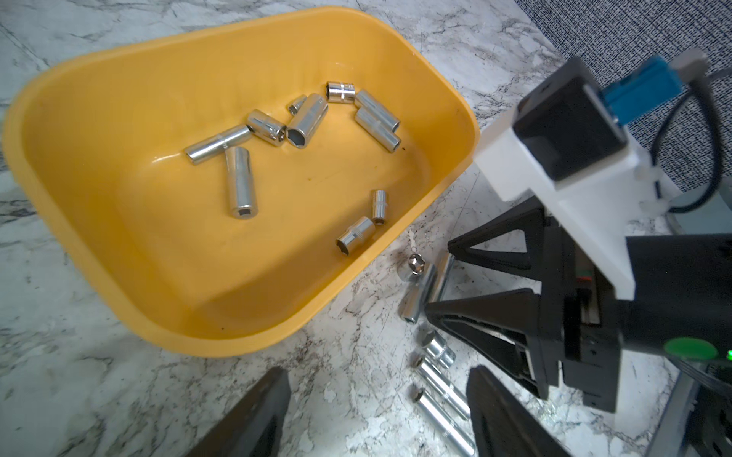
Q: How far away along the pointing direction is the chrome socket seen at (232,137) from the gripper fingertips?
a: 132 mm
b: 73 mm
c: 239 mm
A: a
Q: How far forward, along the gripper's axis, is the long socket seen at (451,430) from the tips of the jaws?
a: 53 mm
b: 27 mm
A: b
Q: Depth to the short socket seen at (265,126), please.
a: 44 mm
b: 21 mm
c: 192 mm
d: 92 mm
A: c
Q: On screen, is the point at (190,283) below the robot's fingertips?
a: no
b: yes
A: a
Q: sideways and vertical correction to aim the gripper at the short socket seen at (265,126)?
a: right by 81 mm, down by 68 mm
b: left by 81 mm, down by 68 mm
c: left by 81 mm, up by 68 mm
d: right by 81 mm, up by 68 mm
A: c
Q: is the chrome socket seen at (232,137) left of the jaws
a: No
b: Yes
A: b
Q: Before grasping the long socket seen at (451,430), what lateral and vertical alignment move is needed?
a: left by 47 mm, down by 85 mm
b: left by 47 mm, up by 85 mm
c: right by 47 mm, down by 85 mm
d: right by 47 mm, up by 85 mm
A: c
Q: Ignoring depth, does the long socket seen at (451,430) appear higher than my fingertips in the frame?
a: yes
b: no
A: b
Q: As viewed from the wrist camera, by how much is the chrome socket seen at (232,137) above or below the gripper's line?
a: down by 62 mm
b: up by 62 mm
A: b
